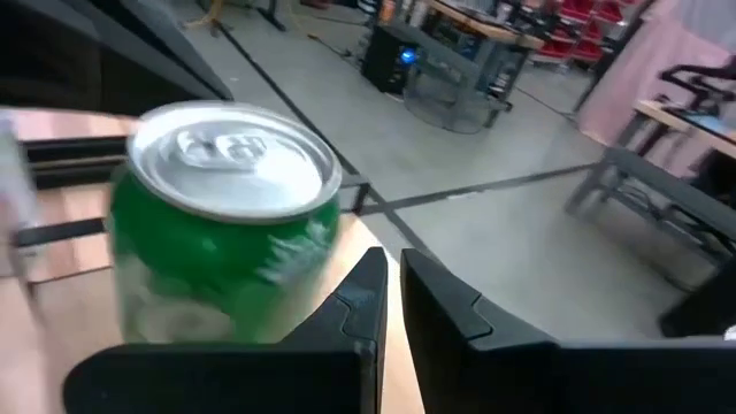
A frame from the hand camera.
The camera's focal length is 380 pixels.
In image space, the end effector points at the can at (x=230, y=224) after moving up.
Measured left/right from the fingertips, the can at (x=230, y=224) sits 0.048 m to the left.
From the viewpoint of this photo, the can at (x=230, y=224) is 0.103 m away.
